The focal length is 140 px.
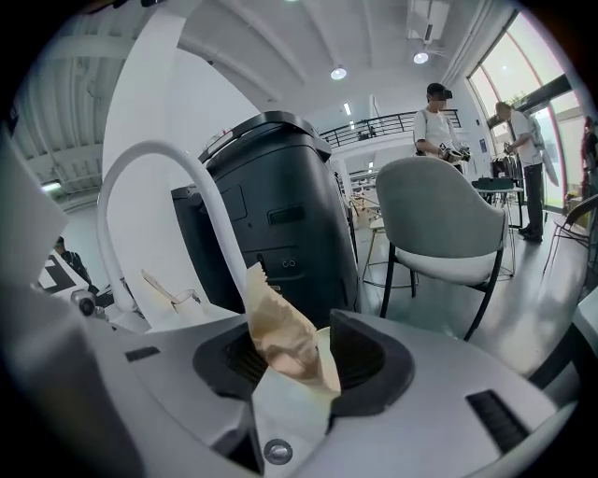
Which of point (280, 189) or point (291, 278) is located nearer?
point (280, 189)

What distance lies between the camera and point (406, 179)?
0.932 feet

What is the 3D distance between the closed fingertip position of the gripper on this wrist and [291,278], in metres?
0.400

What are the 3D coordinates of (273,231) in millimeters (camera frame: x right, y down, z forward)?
(-92, -28, 467)

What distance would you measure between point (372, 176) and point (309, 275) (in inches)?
204.43

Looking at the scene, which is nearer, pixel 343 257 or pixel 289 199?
pixel 289 199

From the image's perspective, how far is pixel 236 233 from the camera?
52.8cm

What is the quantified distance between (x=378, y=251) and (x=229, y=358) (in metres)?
1.956

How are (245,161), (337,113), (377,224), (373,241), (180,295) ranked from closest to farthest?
(180,295) → (245,161) → (377,224) → (373,241) → (337,113)

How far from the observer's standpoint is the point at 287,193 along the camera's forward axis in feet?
1.396

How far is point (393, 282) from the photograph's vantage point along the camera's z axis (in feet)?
3.435

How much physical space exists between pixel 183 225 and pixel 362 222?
3.534m

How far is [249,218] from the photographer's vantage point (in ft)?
1.592

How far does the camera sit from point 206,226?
2.570 feet

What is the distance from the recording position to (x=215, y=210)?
0.102m

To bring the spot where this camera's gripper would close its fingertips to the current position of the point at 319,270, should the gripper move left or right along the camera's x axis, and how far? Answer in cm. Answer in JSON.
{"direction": "right", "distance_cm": 6.9}

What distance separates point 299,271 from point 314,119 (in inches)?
232.59

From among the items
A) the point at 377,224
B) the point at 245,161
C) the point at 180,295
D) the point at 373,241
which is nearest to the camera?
the point at 180,295

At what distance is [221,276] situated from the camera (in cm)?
82.2

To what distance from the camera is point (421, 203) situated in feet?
0.934

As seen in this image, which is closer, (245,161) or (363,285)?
(245,161)

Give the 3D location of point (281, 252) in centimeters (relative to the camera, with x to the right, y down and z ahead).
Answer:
(-6.5, 4.6, 47.9)

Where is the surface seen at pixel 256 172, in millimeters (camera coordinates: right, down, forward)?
(-147, -223, 432)

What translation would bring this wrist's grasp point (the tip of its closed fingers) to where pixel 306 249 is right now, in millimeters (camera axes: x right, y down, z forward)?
(27, -19, 349)

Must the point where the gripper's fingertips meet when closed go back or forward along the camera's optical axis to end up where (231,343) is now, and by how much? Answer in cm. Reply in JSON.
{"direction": "back", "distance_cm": 4.8}

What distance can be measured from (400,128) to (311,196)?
18.254 feet

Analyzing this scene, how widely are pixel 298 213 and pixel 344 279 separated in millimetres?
291
